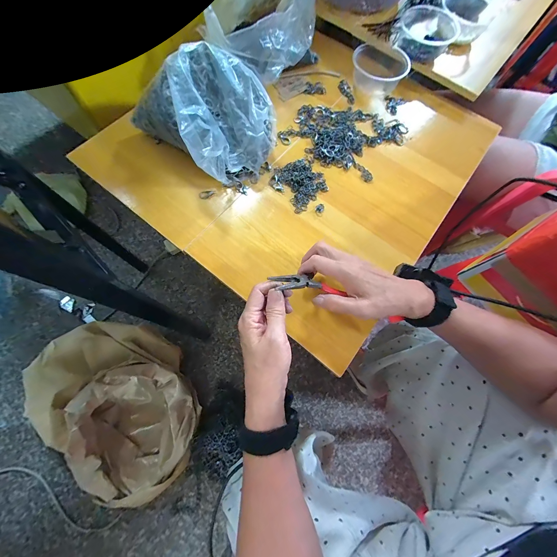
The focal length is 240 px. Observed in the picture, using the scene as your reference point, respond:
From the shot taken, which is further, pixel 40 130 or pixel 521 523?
pixel 40 130

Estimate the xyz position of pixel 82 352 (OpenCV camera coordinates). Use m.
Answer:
(-0.540, 0.204, 0.672)

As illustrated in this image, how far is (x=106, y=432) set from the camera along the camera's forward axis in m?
0.70

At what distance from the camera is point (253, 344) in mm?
252

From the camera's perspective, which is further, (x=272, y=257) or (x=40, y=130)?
(x=40, y=130)

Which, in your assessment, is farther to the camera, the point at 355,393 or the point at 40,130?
the point at 40,130

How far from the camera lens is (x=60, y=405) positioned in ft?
2.04

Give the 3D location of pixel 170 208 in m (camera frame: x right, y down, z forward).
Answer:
(-0.177, -0.116, 0.401)

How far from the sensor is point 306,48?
1.656 ft

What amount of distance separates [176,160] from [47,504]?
37.82 inches

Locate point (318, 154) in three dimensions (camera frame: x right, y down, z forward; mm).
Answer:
(72, -225, 444)

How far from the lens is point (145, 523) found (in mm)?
653

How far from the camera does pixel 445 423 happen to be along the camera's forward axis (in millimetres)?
387

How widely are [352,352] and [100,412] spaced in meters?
0.77

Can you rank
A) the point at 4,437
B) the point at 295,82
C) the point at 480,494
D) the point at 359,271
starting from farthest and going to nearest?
the point at 4,437 > the point at 295,82 > the point at 480,494 > the point at 359,271

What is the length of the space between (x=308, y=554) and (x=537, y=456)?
0.31 metres

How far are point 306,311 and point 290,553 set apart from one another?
9.62 inches

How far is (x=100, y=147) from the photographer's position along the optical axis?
428 mm

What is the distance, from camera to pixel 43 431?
0.62 metres

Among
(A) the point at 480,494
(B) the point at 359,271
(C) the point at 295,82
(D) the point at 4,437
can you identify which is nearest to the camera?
(B) the point at 359,271

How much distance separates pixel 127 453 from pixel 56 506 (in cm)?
21.0

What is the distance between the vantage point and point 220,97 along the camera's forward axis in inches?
15.45

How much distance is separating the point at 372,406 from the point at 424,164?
0.70 m
